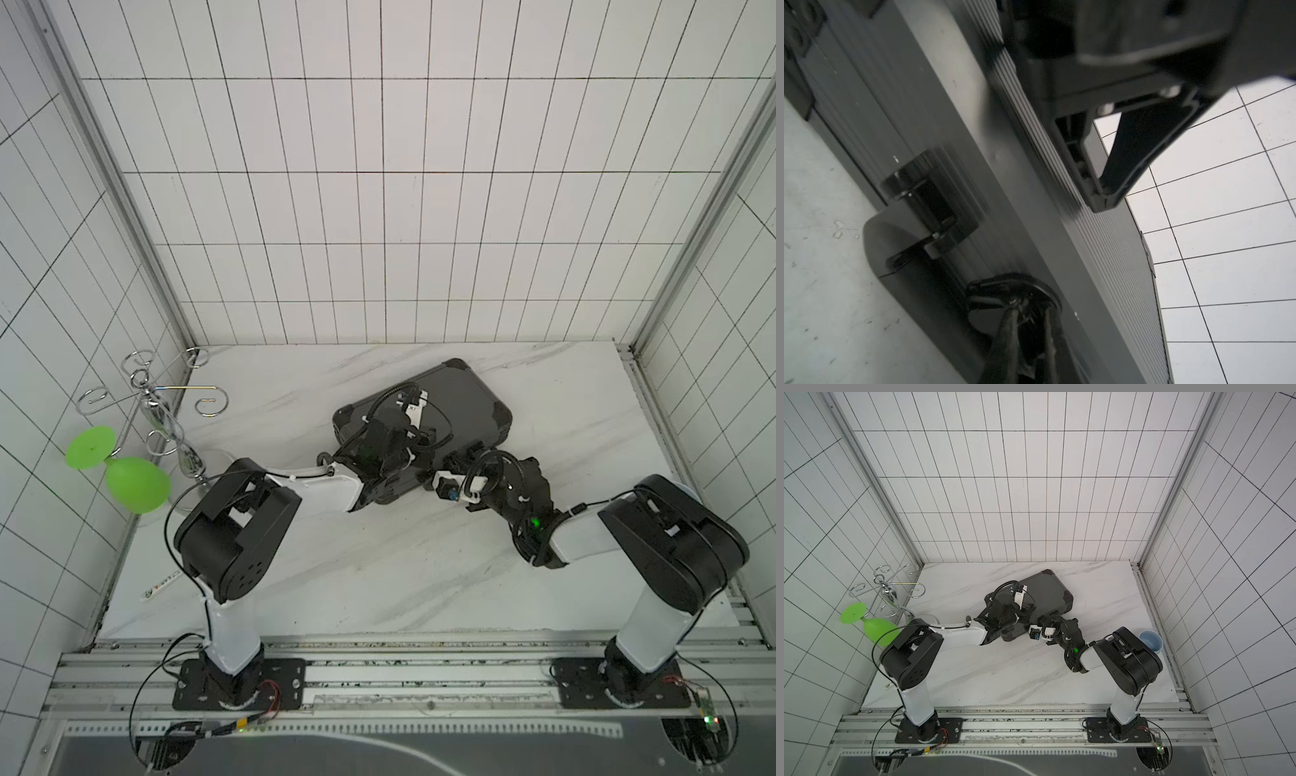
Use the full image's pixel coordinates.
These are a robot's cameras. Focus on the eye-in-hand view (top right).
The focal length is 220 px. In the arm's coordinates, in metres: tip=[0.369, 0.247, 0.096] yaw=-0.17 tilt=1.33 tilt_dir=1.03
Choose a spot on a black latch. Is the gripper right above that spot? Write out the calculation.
Black latch: at (1012, 289)
Spot straight below the gripper: (1031, 320)
Gap right in the image ~ -0.010 m
Gap up in the image ~ 0.010 m
Image right, in the arm's axes = (cos(yaw), sin(yaw)) = (cos(-0.17), sin(-0.17)) = (0.986, -0.169)
Image up, in the arm's axes = (-sin(yaw), cos(yaw)) = (0.169, 0.986)
Move = gap right * image right + gap up * image up = -0.010 * (0.986, -0.169) + 0.010 * (0.169, 0.986) = (-0.008, 0.012) m
Goal = tip + move = (0.369, 0.247) + (-0.008, 0.012) = (0.361, 0.259) m
Distance to move = sqrt((-0.008)**2 + 0.012**2) = 0.014 m
Lined up (within 0.02 m)? 0.014 < 0.02, so yes
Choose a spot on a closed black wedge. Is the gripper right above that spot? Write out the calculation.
Closed black wedge: at (1107, 202)
Spot straight below the gripper: (1031, 320)
Gap right in the image ~ 0.013 m
Gap up in the image ~ 0.051 m
Image right, in the arm's axes = (cos(yaw), sin(yaw)) = (cos(-0.17), sin(-0.17)) = (0.986, -0.169)
Image up, in the arm's axes = (-sin(yaw), cos(yaw)) = (0.169, 0.986)
Move = gap right * image right + gap up * image up = 0.013 * (0.986, -0.169) + 0.051 * (0.169, 0.986) = (0.021, 0.048) m
Goal = tip + move = (0.369, 0.247) + (0.021, 0.048) = (0.390, 0.295) m
Distance to move = sqrt(0.021**2 + 0.048**2) = 0.052 m
Lined up (within 0.02 m)? 0.052 >= 0.02, so no
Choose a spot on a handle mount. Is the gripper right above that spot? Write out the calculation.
Handle mount: at (928, 201)
Spot straight below the gripper: (1031, 320)
Gap right in the image ~ -0.056 m
Gap up in the image ~ 0.029 m
Image right, in the arm's axes = (cos(yaw), sin(yaw)) = (cos(-0.17), sin(-0.17)) = (0.986, -0.169)
Image up, in the arm's axes = (-sin(yaw), cos(yaw)) = (0.169, 0.986)
Move = gap right * image right + gap up * image up = -0.056 * (0.986, -0.169) + 0.029 * (0.169, 0.986) = (-0.050, 0.038) m
Goal = tip + move = (0.369, 0.247) + (-0.050, 0.038) = (0.319, 0.285) m
Distance to move = sqrt((-0.050)**2 + 0.038**2) = 0.063 m
Lined up (within 0.02 m)? 0.063 >= 0.02, so no
